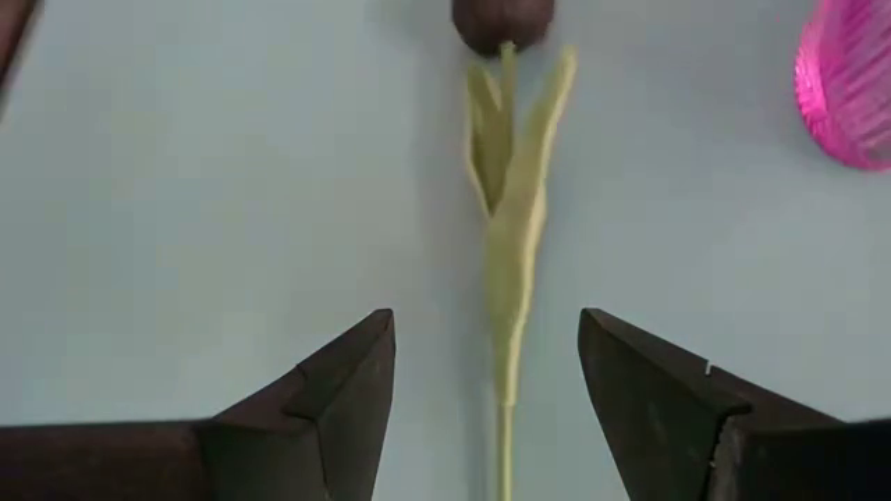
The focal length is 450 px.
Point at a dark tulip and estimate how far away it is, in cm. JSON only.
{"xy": [493, 21], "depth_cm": 15.5}
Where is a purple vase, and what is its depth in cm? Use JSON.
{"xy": [842, 63], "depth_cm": 12.4}
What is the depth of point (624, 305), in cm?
14.5
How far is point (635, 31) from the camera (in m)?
0.161
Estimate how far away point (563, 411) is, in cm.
14.2
